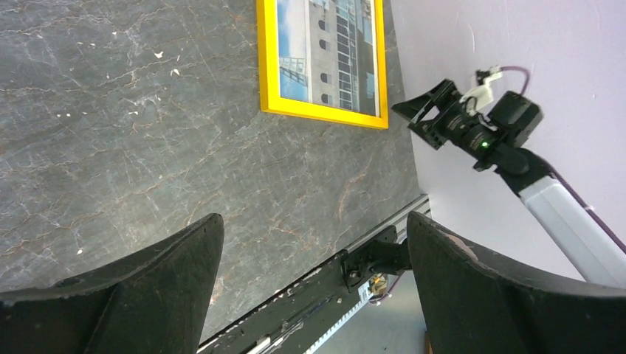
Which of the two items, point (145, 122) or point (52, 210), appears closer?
point (52, 210)

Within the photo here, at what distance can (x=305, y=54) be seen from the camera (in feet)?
1.766

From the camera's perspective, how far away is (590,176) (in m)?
0.645

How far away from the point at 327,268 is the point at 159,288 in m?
0.500

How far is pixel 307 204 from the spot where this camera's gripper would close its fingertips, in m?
0.390

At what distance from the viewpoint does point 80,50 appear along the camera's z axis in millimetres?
311

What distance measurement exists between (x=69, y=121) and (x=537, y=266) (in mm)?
921

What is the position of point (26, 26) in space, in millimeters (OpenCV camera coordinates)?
(-261, -135, 283)

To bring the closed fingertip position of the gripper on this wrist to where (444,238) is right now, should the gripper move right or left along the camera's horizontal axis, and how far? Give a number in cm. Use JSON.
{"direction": "right", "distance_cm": 4.4}

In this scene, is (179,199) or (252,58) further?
(252,58)

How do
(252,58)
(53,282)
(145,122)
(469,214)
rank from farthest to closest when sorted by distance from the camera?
1. (469,214)
2. (252,58)
3. (145,122)
4. (53,282)

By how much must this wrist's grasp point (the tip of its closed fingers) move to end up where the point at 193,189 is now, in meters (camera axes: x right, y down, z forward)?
(-0.152, -0.004, 0.244)

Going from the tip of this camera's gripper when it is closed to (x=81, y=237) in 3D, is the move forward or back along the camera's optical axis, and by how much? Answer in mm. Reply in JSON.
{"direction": "forward", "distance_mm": 158}

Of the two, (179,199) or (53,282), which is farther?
(179,199)

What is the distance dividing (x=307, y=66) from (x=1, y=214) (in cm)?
42.9

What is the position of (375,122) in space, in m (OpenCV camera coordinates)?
(0.123, -0.121, 0.685)

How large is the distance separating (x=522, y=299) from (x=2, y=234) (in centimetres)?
37.0

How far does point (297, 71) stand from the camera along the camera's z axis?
0.521 m

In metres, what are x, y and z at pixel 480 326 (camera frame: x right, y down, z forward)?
(0.042, 0.038, 0.081)

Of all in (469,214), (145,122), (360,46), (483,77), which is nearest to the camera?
(145,122)

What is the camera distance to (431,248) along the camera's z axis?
114 mm

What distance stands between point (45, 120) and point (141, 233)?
0.457ft

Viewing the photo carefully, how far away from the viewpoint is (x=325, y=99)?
1.873ft

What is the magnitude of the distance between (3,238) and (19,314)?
1.030 ft

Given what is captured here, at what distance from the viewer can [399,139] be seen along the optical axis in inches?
30.67

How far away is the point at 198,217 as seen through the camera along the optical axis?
15.60 inches

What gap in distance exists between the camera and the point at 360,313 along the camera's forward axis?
634mm
